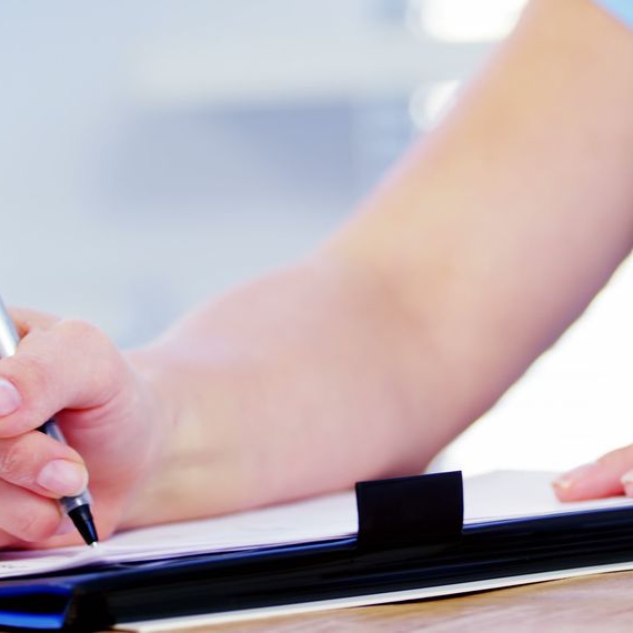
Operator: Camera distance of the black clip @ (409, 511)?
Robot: Somewhere near 57.5 centimeters.
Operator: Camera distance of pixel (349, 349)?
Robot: Somewhere near 86.8 centimeters.
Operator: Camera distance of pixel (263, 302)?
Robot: Somewhere near 85.8 centimeters.
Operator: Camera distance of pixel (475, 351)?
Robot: Somewhere near 95.7 centimeters.
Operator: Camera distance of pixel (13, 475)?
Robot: Somewhere near 60.9 centimeters.
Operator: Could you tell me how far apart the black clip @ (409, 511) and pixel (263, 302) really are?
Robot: Estimated: 29.6 centimeters.
